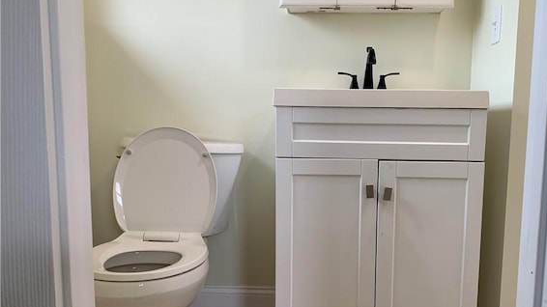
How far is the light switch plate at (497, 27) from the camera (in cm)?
155.0
